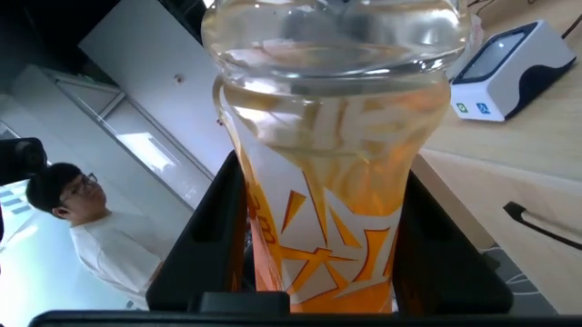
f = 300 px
- I'm trying to tell which is farther from the camera, pixel <501, 53> or pixel <562, 113>.
(A) pixel <562, 113> (B) pixel <501, 53>
- B
- Give me the range from the camera to pixel <506, 94>.
(A) 67.2 centimeters (B) 34.9 centimeters
- B
- Checking: how far is pixel <555, 89> from my camera right now?
(A) 53.2 centimeters (B) 137.2 centimeters (C) 33.1 centimeters (D) 85.4 centimeters
- C
